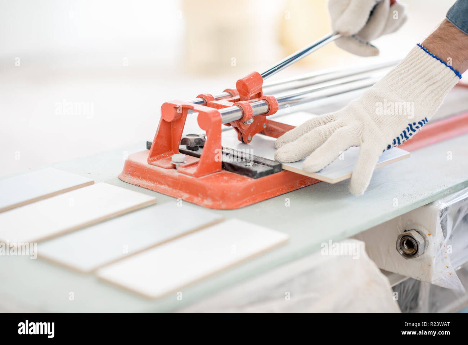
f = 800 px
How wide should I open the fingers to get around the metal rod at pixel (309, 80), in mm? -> Approximately 17 mm.
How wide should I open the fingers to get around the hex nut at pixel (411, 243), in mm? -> Approximately 31 mm.
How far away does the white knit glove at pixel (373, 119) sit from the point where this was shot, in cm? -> Approximately 87.6 cm.
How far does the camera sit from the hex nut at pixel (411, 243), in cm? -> Approximately 89.3 cm.
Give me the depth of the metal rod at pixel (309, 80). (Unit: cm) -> Approximately 118.6 cm.
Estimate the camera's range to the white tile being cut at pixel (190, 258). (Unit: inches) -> Approximately 28.5 in.
